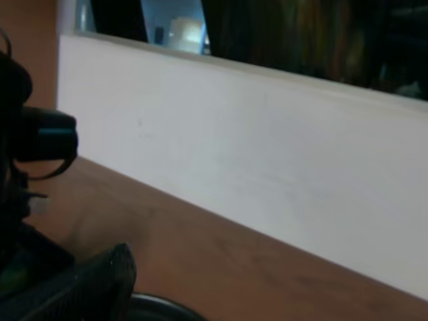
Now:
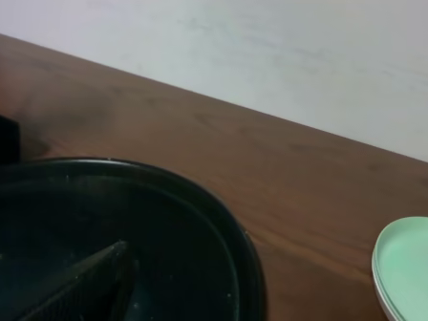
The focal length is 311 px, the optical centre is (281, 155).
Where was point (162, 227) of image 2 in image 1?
out of view
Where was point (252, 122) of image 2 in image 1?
[265, 251]
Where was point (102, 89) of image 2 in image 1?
[139, 210]
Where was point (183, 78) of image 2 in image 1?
[209, 202]
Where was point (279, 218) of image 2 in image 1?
out of view
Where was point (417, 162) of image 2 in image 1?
[417, 302]
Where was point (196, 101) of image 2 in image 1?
[217, 225]
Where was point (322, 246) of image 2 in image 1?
out of view
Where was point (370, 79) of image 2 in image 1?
[371, 221]
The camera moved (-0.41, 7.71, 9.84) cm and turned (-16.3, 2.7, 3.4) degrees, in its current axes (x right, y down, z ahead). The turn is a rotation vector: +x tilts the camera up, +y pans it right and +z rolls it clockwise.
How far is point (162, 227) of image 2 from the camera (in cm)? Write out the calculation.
Match in image 1: out of view, so can't triangulate
Estimated depth ≈ 32.9 cm
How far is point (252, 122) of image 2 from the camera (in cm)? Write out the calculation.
Match in image 1: (265, 251)
Lens distortion: small
With the camera's turn undone = (265, 251) rotated by (16.3, -2.7, -3.4) degrees = (254, 161)
Shift in y = 161 - 122 = 39 px
Pixels from centre = 161 - 155 = 6 px
Depth = (focal length * move down - pixels from centre * move ahead) / shift = (311 * 7.71 - 6 * 9.84) / 39 = (2397.81 - 59.04) / 39 = 2338.77 / 39 = 60.0 cm
